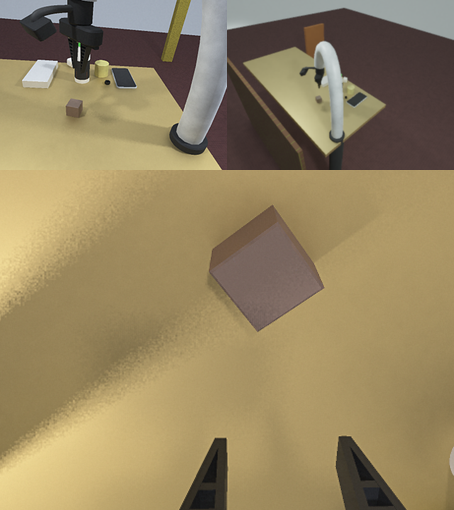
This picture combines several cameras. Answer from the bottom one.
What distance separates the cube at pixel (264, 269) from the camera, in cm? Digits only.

21

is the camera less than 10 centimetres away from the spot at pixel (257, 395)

no

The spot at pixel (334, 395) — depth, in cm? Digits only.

28

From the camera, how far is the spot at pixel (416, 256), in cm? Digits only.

24

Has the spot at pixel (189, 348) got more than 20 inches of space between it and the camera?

no

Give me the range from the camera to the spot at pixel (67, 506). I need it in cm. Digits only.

32

